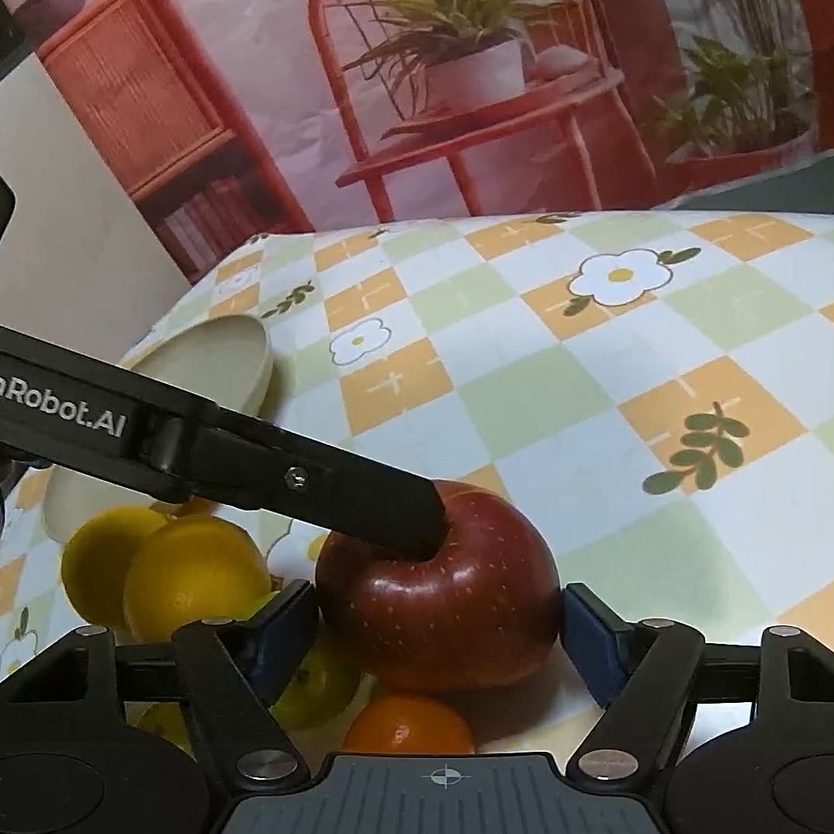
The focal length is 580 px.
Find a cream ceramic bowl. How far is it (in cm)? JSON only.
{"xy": [217, 360], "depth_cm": 38.2}
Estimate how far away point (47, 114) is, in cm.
77.3
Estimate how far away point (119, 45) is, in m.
0.54
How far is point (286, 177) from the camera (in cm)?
73.1
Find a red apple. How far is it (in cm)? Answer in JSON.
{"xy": [472, 615], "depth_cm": 11.9}
